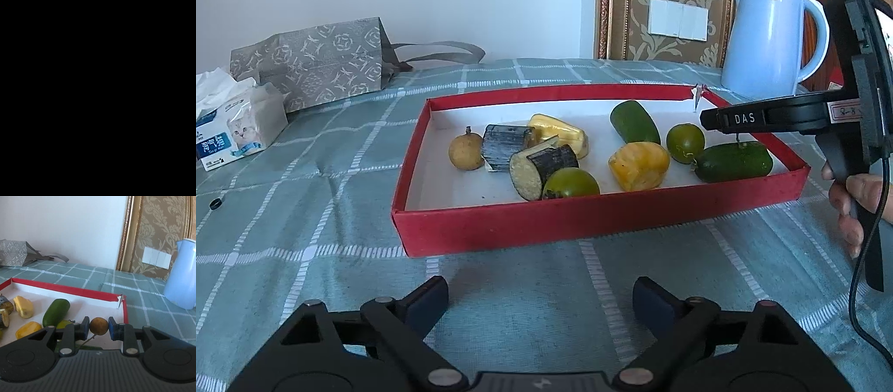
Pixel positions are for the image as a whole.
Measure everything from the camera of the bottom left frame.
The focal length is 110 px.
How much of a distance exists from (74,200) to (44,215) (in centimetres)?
22.6

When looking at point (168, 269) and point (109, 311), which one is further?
point (168, 269)

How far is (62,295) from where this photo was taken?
25.4 cm

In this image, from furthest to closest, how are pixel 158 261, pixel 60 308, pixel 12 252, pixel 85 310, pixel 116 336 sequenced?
pixel 158 261, pixel 12 252, pixel 85 310, pixel 60 308, pixel 116 336

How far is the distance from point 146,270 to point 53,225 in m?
0.642

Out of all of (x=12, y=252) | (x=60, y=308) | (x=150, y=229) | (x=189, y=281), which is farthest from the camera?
(x=150, y=229)

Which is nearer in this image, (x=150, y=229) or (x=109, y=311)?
(x=109, y=311)

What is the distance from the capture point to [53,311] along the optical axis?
0.182m

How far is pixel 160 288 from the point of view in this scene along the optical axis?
0.417 meters

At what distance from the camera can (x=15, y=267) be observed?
0.407 meters

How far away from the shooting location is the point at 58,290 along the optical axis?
254 millimetres

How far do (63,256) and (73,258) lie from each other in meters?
0.178

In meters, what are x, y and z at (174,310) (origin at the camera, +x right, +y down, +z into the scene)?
(0.235, 0.053, 0.286)

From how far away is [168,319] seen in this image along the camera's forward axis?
0.245 metres

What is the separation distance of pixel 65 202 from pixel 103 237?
0.355 metres

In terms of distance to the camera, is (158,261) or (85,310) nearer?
(85,310)

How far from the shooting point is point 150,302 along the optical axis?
309mm

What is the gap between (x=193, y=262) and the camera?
25.4 cm

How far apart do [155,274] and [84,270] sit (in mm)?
402

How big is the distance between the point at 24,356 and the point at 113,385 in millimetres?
47

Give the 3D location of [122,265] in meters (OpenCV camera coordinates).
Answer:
(0.129, -0.151, 0.576)

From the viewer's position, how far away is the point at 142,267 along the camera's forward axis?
22.54 inches

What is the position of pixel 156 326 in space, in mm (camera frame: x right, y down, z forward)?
(131, 75, 220)
